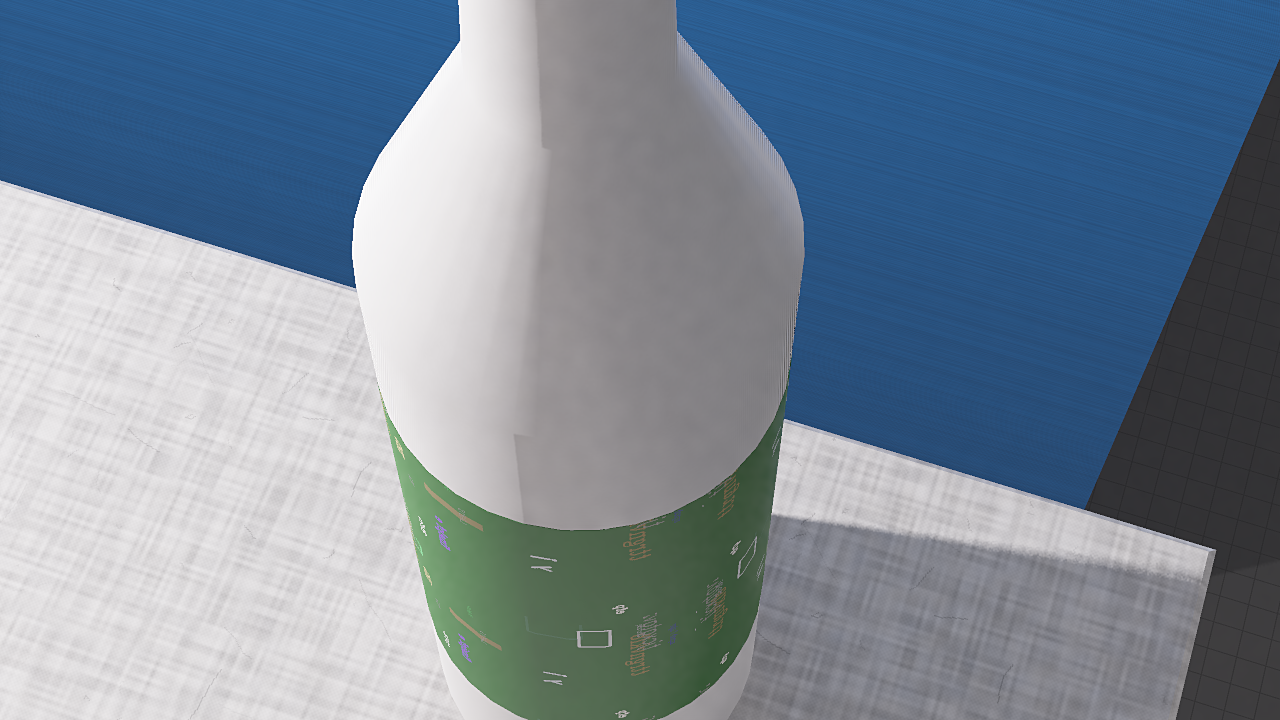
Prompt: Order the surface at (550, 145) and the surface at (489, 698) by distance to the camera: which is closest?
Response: The surface at (550, 145) is in front.

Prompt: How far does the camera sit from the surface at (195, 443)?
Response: Around 0.564 m.

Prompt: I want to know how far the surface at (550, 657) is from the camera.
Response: 0.448 m, roughly.

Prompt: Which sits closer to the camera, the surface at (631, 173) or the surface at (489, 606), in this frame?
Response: The surface at (631, 173), it seems.

